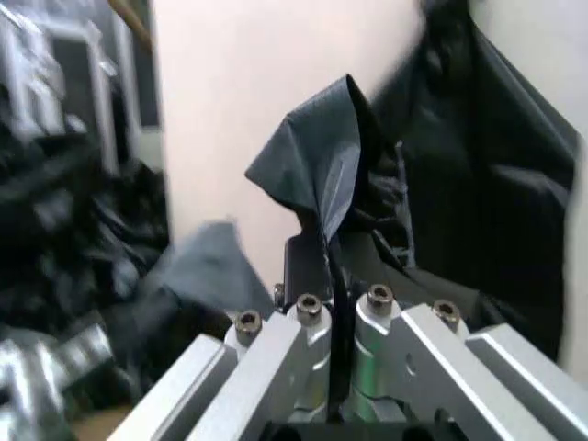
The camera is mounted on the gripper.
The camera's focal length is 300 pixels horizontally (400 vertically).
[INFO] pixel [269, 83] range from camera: 53 cm
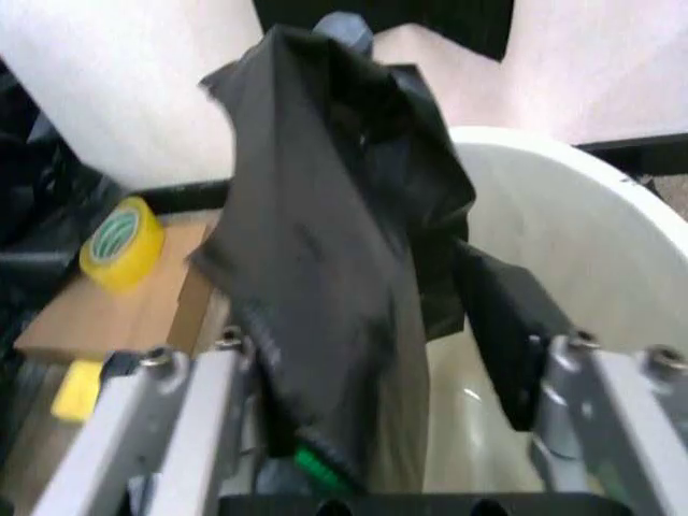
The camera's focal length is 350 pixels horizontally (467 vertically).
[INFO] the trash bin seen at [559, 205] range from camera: 24 cm
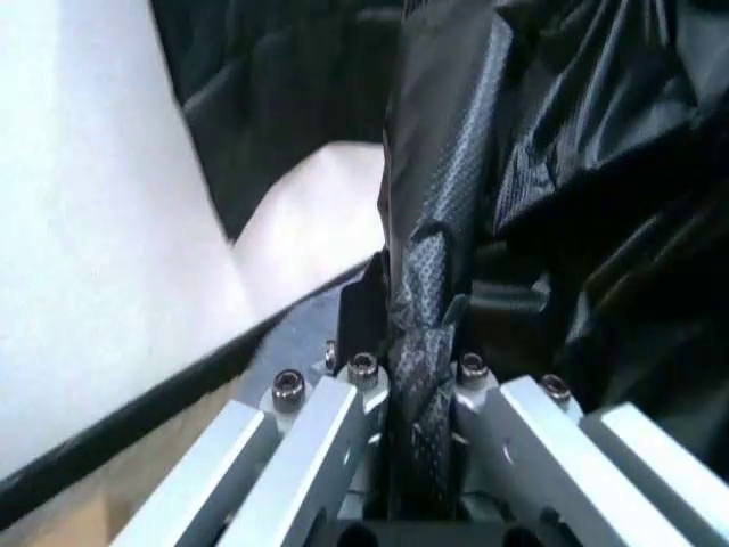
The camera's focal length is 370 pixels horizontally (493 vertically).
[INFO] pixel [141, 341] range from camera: 43 cm
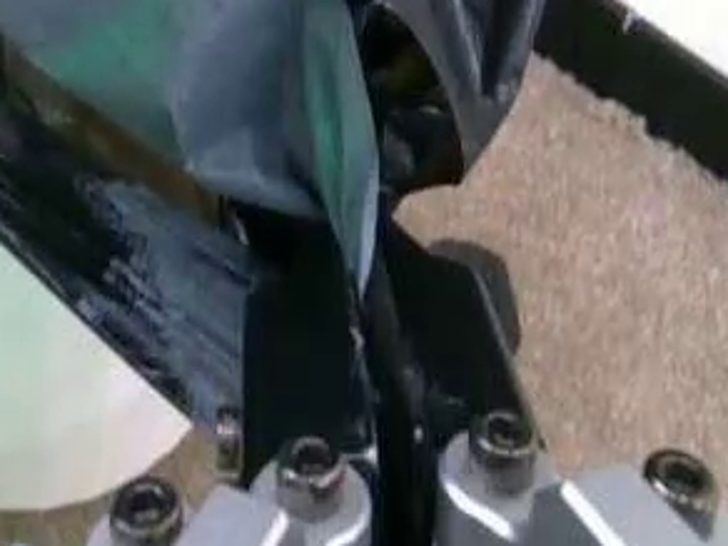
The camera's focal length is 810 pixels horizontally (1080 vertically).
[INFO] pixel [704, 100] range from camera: 55 cm
